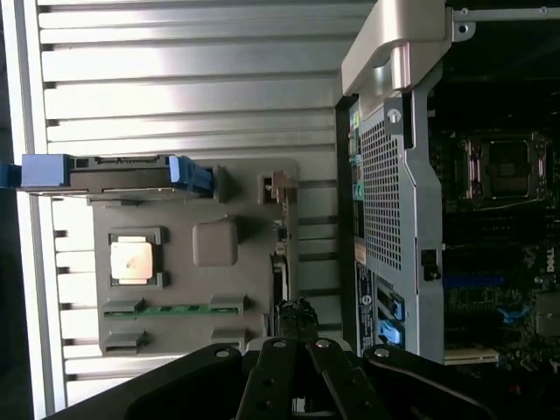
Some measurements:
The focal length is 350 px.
Question: Depth reading at the spot at pixel (478, 185) in centimeters? Digits only.
Answer: 36.0

Question: What's the range from the camera to the spot at pixel (102, 115) in centimeters? Digits only.
Answer: 37.0

Question: What is the distance between the spot at pixel (366, 242) and the spot at pixel (542, 221), measured point to point in centimeters? Digits only.
Answer: 20.6

Question: From the camera, how far is the spot at pixel (366, 242) in centimeters? Digits only.
Answer: 32.2

Question: From the camera, how far is the spot at pixel (191, 306) in centimeters? Digits only.
Answer: 36.2

